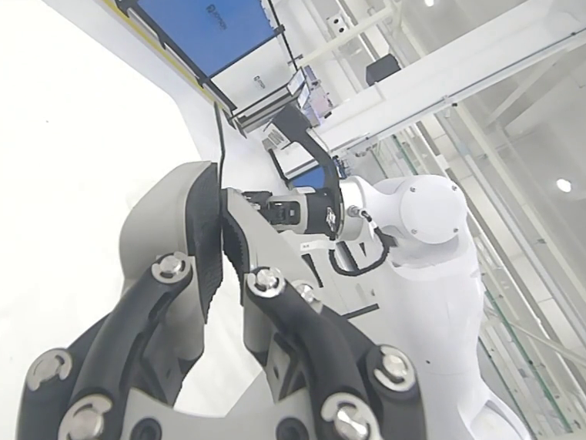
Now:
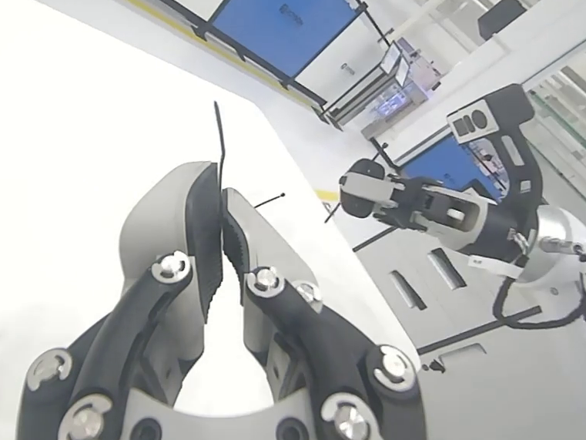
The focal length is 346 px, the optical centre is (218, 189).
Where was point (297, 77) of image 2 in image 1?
[213, 78]
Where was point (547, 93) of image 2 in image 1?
[404, 139]
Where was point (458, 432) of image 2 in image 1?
hidden
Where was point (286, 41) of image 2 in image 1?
[208, 41]
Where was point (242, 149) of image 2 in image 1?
[159, 141]
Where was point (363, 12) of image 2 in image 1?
[280, 34]
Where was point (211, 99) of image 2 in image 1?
[131, 85]
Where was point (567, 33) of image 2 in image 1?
[426, 94]
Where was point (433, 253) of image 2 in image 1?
[300, 256]
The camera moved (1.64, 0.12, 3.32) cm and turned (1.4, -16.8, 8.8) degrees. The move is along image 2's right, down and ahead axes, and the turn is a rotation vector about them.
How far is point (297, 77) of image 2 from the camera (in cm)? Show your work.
Match in image 1: (213, 78)
Lens distortion: small
Without the rotation = (213, 78) rotated by (-1.4, 16.8, -8.8) degrees = (299, 78)
Disparity in x = 299 - 297 = 2 px, too small to triangulate
Depth ≈ 340.1 cm
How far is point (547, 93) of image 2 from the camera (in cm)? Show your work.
Match in image 1: (404, 139)
Lens distortion: small
Without the rotation = (404, 139) rotated by (-1.4, 16.8, -8.8) degrees = (550, 93)
Disparity in x = 550 - 547 = 3 px, too small to triangulate
Depth ≈ 368.9 cm
